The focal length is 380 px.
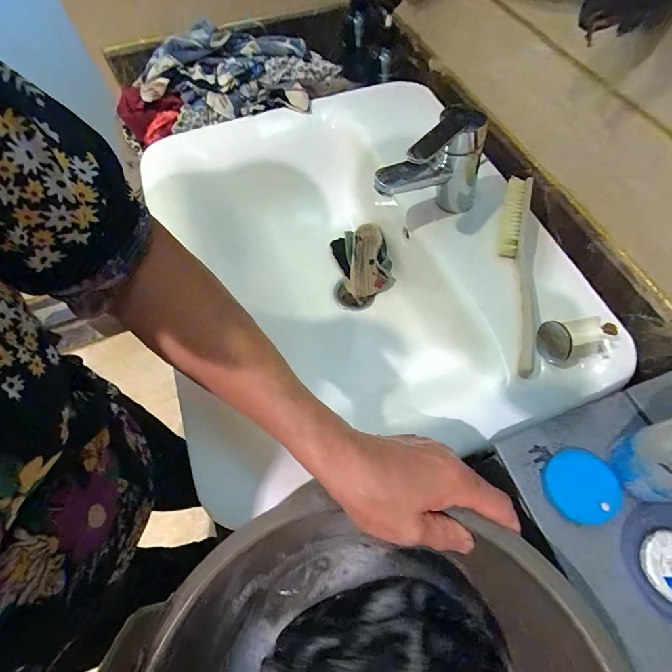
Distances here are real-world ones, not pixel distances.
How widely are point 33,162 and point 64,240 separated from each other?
41 millimetres

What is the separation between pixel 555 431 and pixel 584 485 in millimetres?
41

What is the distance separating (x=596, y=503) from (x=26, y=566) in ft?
1.286

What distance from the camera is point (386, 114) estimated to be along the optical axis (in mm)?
541

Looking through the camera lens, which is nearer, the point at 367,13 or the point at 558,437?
the point at 558,437

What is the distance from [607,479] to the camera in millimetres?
274

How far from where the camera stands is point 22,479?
0.218 m

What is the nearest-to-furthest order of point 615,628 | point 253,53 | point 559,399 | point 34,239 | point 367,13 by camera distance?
1. point 34,239
2. point 615,628
3. point 559,399
4. point 253,53
5. point 367,13

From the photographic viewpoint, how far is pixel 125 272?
250 mm

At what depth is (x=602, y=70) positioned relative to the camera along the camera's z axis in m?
0.417

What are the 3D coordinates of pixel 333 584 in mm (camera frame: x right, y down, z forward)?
(-2, 218, 336)

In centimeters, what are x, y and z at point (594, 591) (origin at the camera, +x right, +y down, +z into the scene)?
(16.9, 16.7, 25.1)

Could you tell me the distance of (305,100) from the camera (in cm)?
56.1

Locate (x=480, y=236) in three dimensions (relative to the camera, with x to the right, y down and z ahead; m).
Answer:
(0.167, -0.115, 0.443)

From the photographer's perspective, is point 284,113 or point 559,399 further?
point 284,113

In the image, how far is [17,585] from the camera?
0.252 meters

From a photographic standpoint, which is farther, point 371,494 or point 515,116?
point 515,116

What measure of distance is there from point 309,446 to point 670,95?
436 mm

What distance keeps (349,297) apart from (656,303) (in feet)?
1.202

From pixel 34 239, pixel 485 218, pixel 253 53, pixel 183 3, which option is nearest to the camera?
pixel 34 239

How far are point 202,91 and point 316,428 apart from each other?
0.545 m

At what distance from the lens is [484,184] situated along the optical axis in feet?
1.545

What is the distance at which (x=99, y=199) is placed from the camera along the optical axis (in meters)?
0.228
